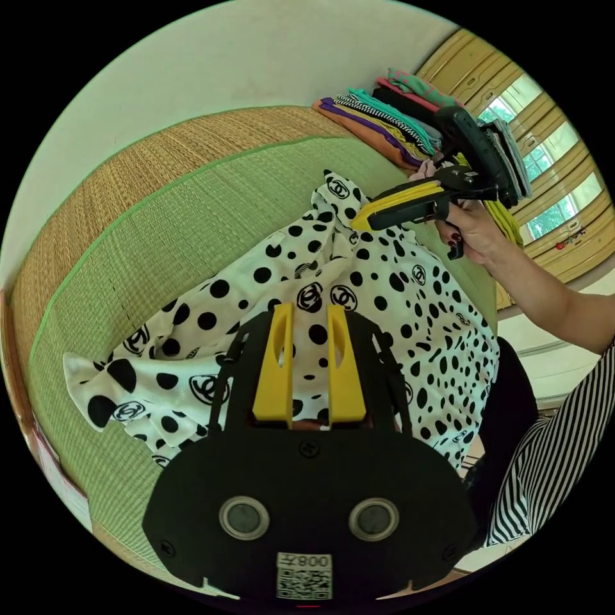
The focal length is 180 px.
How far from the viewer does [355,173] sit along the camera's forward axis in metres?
0.320

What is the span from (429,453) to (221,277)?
20.6 centimetres

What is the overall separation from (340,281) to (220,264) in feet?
0.462

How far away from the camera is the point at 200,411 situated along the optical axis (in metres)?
0.120

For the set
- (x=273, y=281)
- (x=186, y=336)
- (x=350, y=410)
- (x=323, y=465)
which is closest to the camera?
(x=323, y=465)

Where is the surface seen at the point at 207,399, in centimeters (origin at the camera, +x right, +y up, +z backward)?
(-8.5, -7.1, -12.6)

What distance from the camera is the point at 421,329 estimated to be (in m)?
0.240

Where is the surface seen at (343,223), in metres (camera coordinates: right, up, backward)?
(0.048, 0.130, -0.239)

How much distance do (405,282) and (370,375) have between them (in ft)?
0.739

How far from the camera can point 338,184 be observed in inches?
9.68

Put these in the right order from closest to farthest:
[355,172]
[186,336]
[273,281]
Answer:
[186,336], [273,281], [355,172]

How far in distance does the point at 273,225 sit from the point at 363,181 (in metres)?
0.256

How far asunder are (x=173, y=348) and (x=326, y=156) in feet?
1.468

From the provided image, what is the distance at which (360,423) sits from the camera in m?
0.061

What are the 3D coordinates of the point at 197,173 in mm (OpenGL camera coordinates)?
(-179, 223, -200)

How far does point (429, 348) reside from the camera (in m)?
0.235

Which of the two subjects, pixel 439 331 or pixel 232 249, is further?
pixel 439 331

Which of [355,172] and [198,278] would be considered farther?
[355,172]

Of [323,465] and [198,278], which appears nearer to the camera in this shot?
[323,465]

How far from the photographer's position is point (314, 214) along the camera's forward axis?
23.2 centimetres

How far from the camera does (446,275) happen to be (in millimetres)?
290

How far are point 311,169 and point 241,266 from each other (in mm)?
251

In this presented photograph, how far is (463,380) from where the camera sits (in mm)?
255
